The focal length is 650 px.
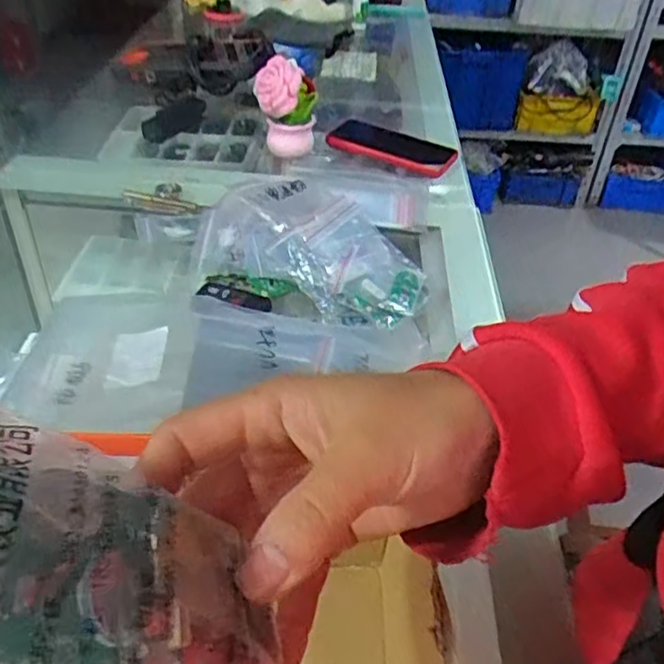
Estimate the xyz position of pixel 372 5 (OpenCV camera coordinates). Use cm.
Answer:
(7.8, -62.1, 124.1)

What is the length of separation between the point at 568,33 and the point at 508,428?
2.199m

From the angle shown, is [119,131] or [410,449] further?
[119,131]

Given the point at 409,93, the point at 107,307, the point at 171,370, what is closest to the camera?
the point at 171,370

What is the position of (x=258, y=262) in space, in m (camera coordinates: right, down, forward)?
(-0.065, -0.062, 0.577)

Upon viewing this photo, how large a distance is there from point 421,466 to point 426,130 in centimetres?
134.9

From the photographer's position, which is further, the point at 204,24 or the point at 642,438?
the point at 204,24

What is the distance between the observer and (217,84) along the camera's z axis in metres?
0.850

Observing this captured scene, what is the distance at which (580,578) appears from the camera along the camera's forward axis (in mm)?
356

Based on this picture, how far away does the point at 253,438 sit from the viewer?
207 mm

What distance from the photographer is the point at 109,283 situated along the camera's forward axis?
2.857 ft

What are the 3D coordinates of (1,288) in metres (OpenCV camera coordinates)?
(-0.400, -0.053, 0.789)

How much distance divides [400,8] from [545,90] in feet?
3.457

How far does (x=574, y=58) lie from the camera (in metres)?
2.172

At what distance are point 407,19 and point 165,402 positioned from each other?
117.2cm

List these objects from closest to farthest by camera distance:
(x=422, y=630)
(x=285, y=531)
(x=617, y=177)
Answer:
(x=285, y=531) → (x=422, y=630) → (x=617, y=177)

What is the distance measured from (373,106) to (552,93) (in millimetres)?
1075

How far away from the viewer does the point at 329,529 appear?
0.592 feet

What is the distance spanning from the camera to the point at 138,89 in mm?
894

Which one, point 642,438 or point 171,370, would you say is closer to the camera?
point 642,438

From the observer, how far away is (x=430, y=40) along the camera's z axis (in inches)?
54.88

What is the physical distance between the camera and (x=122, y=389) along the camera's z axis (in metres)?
0.422

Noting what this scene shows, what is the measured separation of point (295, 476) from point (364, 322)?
0.324m
